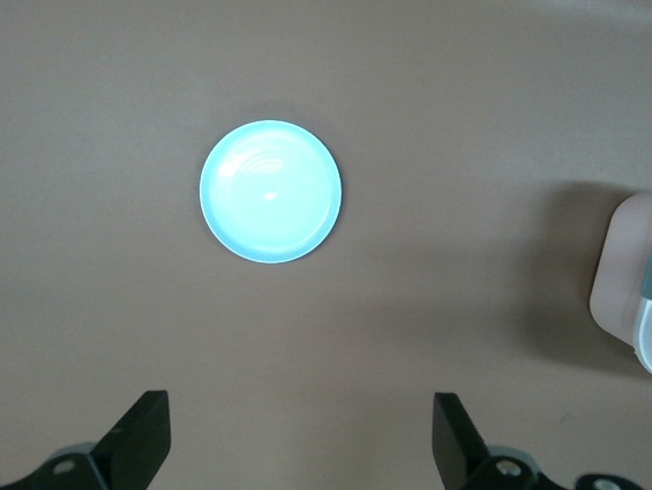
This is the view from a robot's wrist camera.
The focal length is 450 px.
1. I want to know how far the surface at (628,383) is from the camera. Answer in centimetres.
63.3 centimetres
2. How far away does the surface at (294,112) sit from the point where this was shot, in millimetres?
593 millimetres
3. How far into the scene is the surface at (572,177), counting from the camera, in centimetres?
60.2 centimetres
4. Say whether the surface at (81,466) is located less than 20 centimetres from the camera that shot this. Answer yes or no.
yes
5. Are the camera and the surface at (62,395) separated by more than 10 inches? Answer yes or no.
yes
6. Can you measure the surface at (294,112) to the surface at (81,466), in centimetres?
53.8 centimetres
